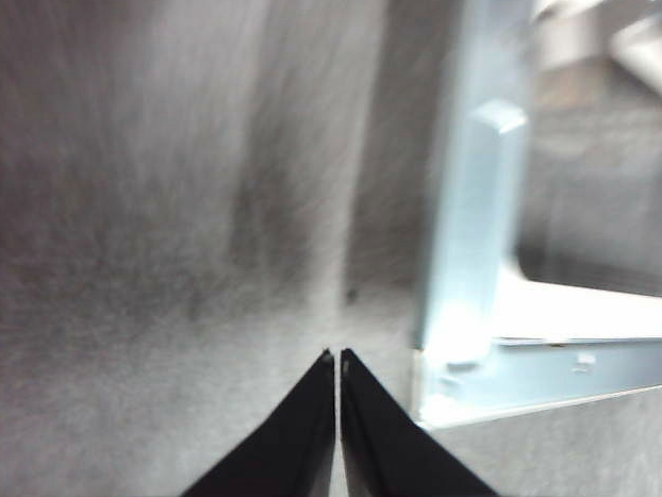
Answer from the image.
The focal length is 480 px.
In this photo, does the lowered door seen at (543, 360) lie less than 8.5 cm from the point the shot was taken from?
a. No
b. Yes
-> a. No
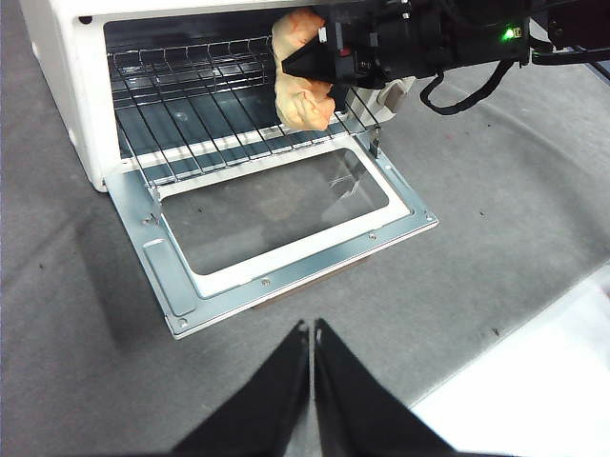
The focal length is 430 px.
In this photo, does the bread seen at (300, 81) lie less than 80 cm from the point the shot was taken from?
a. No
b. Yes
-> b. Yes
